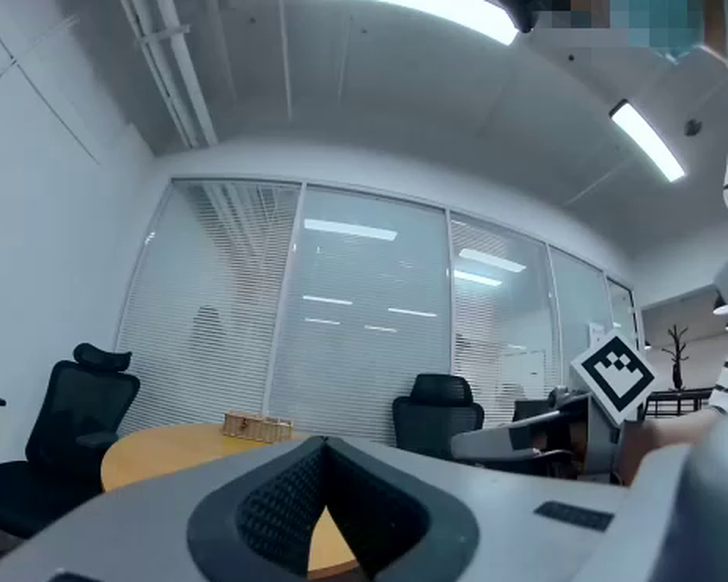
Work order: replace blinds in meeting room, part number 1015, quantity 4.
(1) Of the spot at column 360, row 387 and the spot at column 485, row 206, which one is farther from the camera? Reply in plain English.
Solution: The spot at column 485, row 206 lies farther out.
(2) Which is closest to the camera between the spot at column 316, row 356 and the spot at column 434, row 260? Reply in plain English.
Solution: The spot at column 316, row 356 is the nearer one.
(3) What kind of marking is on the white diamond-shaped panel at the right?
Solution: A black-and-white square marker pattern
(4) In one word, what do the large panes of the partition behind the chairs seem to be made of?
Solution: Glass
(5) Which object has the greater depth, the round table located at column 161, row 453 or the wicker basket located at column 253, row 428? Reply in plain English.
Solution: My answer is the wicker basket.
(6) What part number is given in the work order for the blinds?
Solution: The part number given is 1015.
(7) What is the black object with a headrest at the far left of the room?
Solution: An office chair
